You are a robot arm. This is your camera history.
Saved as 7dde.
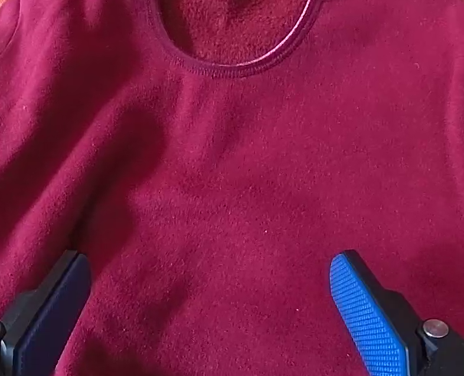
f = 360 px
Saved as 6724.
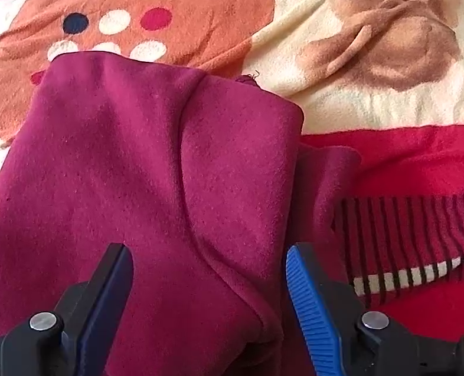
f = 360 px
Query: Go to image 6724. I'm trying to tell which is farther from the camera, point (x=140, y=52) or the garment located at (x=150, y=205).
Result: Point (x=140, y=52), I'd say.
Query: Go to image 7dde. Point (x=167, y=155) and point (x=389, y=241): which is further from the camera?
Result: My answer is point (x=167, y=155).
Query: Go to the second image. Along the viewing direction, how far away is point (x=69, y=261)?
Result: I'd say 163 millimetres.
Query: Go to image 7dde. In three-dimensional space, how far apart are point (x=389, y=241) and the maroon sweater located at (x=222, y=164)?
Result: Somewhere around 88 millimetres.
